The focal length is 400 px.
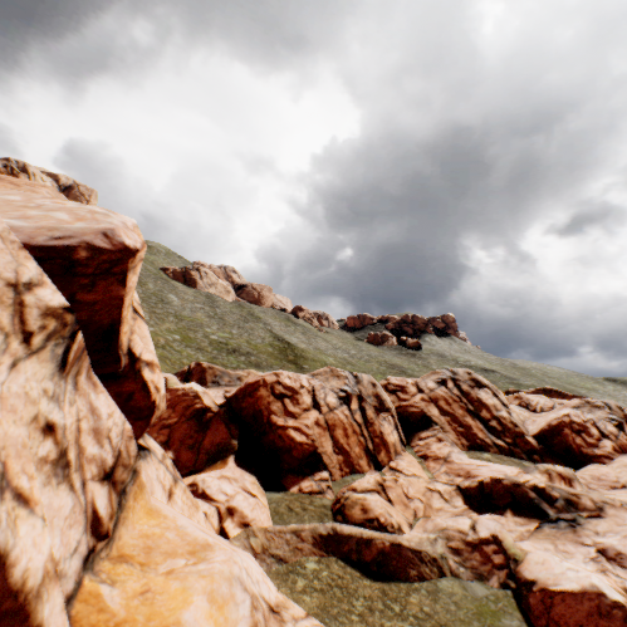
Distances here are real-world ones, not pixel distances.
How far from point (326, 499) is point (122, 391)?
16245mm

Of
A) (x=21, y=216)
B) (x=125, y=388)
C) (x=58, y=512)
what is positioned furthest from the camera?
(x=125, y=388)

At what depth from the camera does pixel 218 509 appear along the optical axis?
71.8 ft

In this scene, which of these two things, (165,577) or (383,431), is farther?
(383,431)

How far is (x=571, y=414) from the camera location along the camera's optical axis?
133 feet

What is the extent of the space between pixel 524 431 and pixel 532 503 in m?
15.8

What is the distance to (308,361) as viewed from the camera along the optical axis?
197 feet

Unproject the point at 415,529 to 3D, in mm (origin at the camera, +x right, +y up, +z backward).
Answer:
(5942, -12381, -23937)

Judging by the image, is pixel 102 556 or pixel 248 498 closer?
pixel 102 556

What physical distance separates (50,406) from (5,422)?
147cm

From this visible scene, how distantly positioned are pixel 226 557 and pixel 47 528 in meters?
4.47

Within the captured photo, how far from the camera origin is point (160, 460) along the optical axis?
59.5ft

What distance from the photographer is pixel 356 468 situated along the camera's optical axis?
30328 millimetres

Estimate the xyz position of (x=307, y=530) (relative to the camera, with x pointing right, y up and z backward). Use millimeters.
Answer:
(-242, -11130, -21740)

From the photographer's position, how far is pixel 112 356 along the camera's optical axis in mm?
13804

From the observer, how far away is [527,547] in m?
22.0

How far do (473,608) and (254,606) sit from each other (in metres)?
13.6

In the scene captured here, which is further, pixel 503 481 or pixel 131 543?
pixel 503 481

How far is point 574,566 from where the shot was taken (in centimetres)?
1978

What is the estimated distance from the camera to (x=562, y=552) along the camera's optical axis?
21461 millimetres

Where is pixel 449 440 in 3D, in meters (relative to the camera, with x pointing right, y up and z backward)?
(12.31, -11.34, -36.55)

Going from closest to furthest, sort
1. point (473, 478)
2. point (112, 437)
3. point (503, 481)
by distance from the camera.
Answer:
point (112, 437) < point (503, 481) < point (473, 478)

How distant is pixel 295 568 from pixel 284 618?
9.89 m
